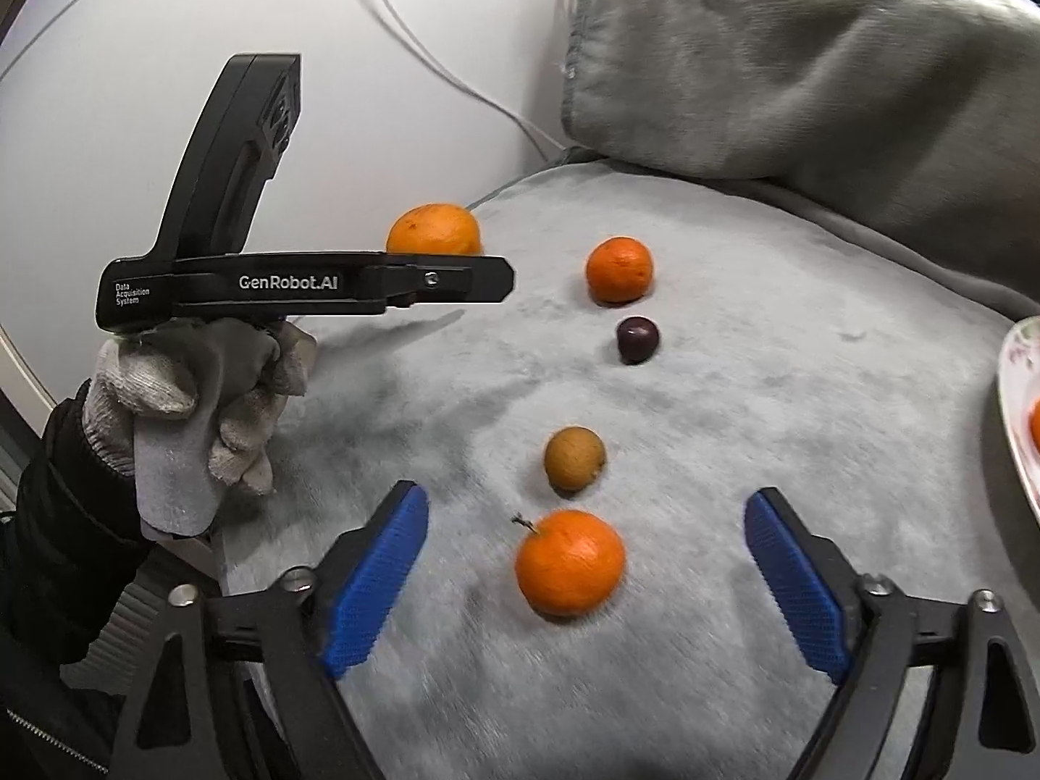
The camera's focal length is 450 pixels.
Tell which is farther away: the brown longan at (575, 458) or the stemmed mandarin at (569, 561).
brown longan

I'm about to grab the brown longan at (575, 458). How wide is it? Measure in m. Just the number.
0.026

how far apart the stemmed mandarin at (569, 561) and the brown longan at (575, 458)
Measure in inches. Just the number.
1.8

